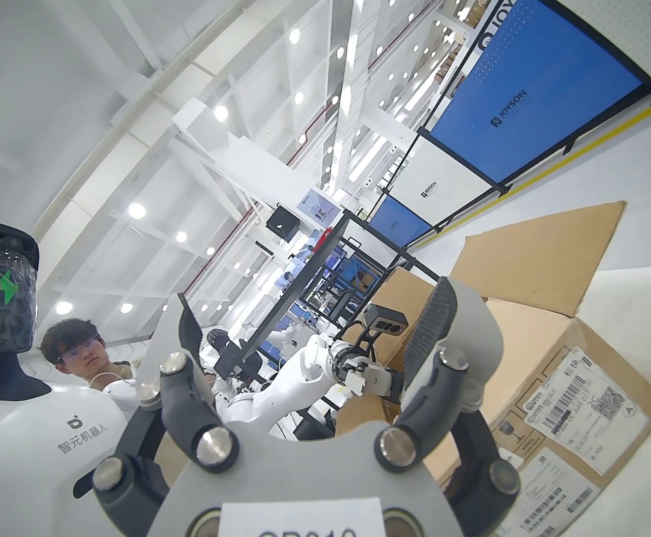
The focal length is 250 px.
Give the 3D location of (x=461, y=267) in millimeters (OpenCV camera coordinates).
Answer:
(272, 4, 468)

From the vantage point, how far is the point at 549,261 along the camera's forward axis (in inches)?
10.37

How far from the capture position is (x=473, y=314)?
0.08 m

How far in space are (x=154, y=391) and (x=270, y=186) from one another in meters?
4.17

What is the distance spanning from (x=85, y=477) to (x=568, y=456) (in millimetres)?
547

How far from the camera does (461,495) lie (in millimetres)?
62

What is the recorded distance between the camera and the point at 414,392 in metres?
0.07

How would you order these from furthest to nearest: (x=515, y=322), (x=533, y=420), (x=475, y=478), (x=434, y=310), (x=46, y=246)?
(x=46, y=246) → (x=515, y=322) → (x=533, y=420) → (x=434, y=310) → (x=475, y=478)

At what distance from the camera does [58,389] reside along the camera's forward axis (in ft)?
1.12

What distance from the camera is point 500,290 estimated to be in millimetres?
327

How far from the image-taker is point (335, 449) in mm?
58

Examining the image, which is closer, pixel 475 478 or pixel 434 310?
pixel 475 478

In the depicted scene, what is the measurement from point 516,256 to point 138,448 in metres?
0.41

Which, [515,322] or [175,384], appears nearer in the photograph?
[175,384]

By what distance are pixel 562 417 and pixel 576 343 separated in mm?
66

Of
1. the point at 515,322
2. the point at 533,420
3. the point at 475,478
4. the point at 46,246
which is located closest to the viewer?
the point at 475,478

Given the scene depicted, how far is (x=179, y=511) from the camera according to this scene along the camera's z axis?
1.79 inches

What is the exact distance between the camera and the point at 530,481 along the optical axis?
0.20 metres

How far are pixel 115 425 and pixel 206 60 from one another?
400.5cm

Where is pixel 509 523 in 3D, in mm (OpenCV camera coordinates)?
(176, 238, 204)

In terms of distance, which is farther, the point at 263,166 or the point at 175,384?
the point at 263,166

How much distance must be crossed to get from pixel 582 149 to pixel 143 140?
4580 millimetres

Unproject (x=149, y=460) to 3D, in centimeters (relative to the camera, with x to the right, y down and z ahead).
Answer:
(-4.8, 5.5, 6.8)
